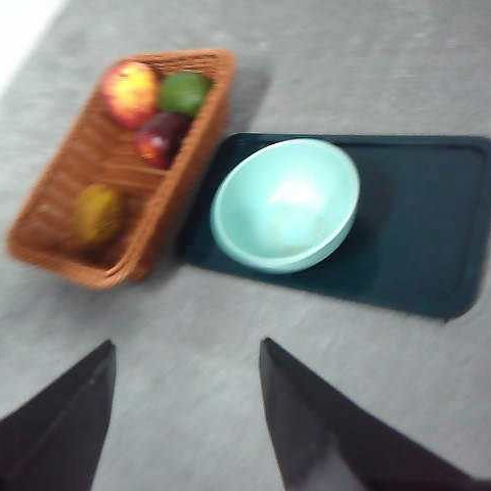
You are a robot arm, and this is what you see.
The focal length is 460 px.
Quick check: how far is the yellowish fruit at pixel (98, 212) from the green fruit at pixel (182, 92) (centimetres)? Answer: 15.9 centimetres
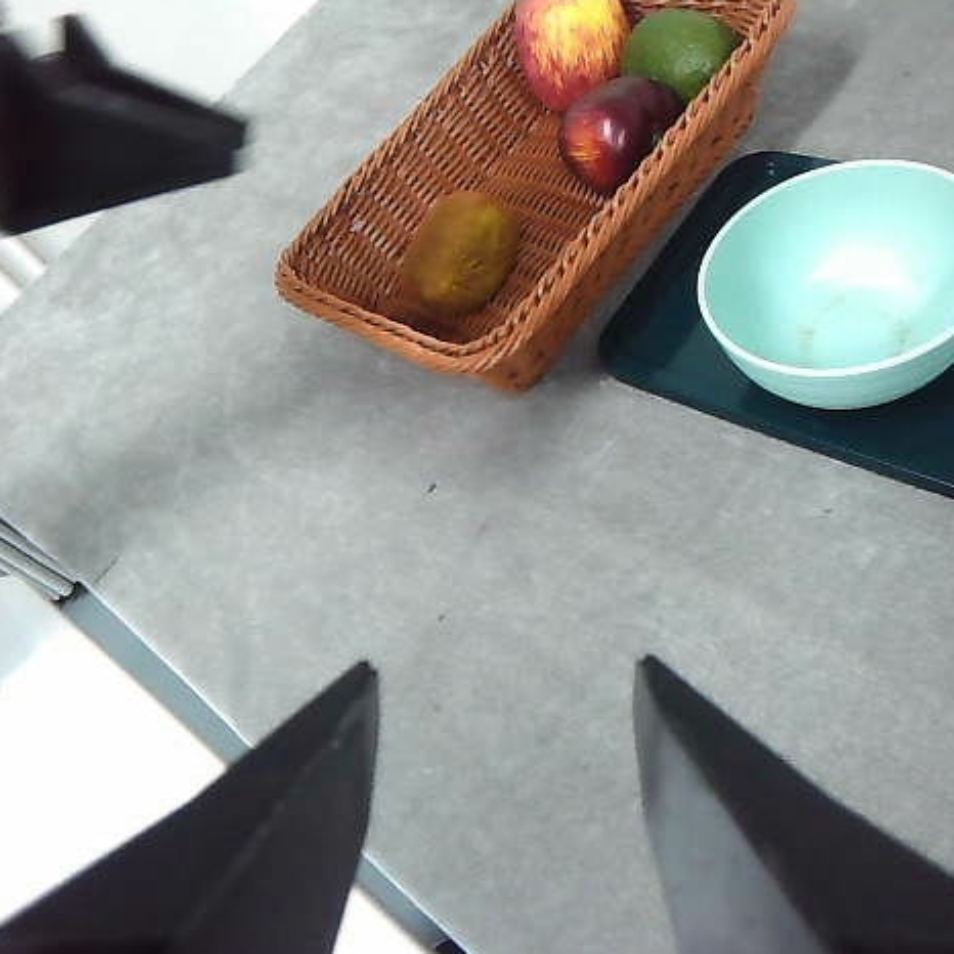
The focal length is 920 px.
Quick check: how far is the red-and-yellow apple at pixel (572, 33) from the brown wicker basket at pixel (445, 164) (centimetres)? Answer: 10.6 centimetres
